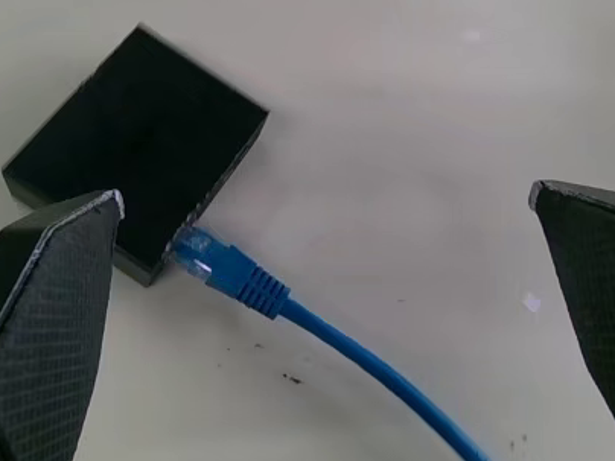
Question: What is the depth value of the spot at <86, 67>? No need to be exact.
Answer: 18 cm

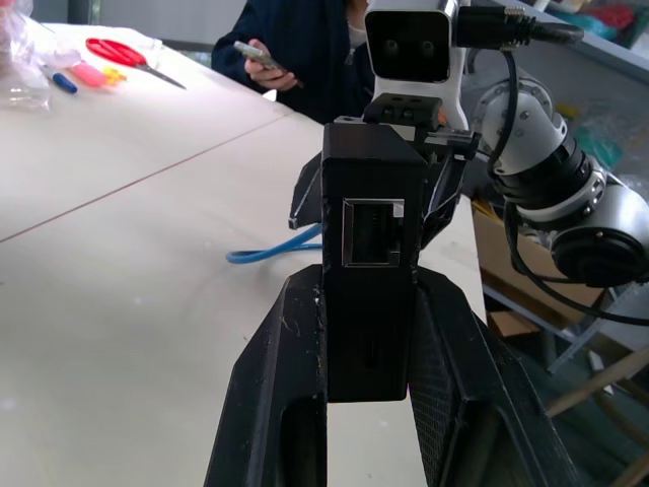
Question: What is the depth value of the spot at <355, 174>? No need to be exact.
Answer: 8 cm

